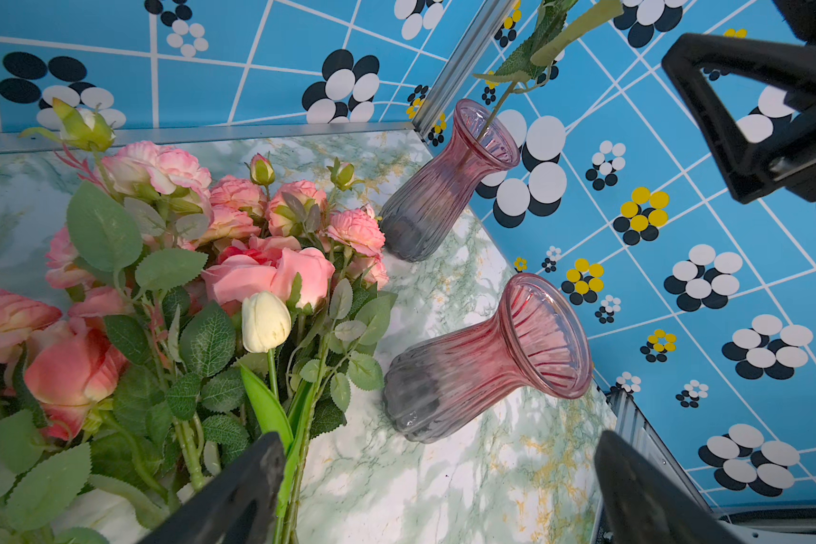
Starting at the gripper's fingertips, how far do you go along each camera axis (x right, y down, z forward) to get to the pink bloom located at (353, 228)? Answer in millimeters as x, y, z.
(-87, -91, 250)
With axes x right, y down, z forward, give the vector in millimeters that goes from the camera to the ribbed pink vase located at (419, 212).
(-19, -73, 446)
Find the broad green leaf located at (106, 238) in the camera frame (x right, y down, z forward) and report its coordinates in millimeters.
(-218, -18, 212)
